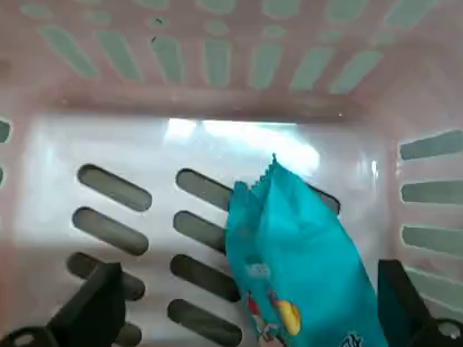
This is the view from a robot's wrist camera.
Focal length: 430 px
Question: Suppose two copies of the teal snack packet at column 307, row 295 slid sideways at the same speed in opposite directions. Which way, right or left, is the one that exits the photo first going?
[A] right
[B] left
Answer: [A] right

Question: Which way does the teal snack packet at column 307, row 295 travel if it's shoved outward, away from the photo's middle, left or right?
[A] right
[B] left
Answer: [A] right

Question: Measured horizontally, which side edge of the photo is a shorter distance from the basket at column 396, row 19: left or right?
[A] right
[B] left
Answer: [A] right

